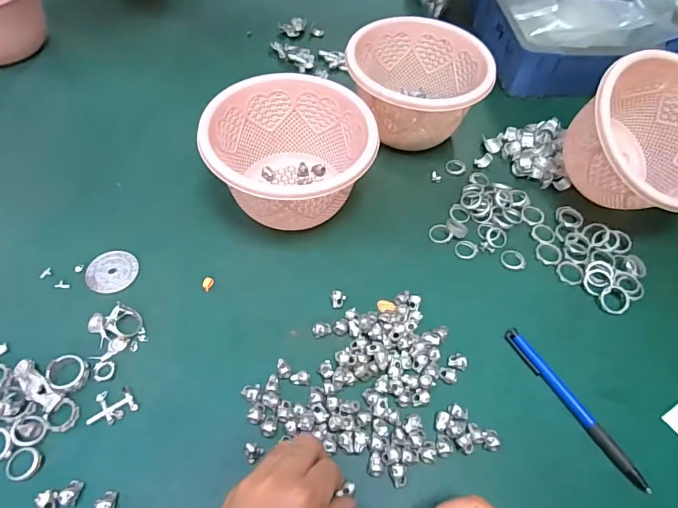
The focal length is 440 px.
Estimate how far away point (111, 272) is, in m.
0.390
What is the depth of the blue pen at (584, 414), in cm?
34.6
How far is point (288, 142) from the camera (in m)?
0.376
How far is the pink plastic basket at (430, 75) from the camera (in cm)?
48.8
